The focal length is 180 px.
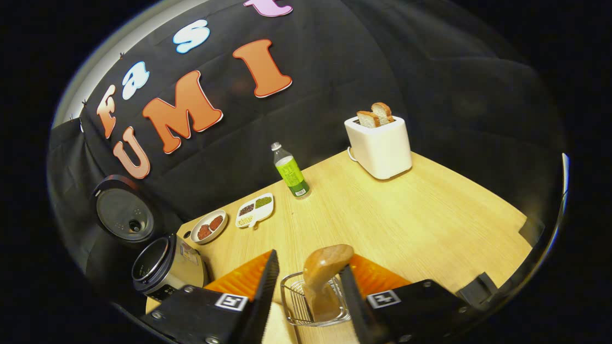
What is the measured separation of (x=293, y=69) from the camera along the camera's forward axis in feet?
1.968

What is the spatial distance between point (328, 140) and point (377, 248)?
0.581m

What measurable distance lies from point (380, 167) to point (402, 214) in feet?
0.504

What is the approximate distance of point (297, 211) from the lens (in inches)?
19.71

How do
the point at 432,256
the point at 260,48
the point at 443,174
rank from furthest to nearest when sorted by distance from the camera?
the point at 260,48 → the point at 443,174 → the point at 432,256

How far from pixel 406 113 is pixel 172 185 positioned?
1308 millimetres

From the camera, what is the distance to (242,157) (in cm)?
74.9

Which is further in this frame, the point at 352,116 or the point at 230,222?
the point at 352,116

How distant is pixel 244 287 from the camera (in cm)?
8.2

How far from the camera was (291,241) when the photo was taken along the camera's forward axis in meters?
0.394

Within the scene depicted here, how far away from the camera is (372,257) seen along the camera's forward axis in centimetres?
26.2

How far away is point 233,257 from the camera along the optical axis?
408 millimetres

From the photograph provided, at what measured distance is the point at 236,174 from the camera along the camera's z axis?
781 mm

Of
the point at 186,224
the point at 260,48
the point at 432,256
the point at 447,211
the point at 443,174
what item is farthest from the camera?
the point at 186,224

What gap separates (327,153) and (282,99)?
1.102 feet

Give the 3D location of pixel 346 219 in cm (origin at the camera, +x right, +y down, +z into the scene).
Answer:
(9.5, 12.4, 38.6)

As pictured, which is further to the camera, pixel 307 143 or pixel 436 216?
pixel 307 143

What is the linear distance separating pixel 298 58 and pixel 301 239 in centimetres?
73.7

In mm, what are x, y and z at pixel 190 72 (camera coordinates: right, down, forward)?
(-506, -501, 524)

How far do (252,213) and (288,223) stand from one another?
188 mm

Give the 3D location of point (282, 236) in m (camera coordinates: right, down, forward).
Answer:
(-0.061, 0.190, 0.422)

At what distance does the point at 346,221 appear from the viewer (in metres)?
0.379

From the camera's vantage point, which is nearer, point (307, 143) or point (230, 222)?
point (230, 222)
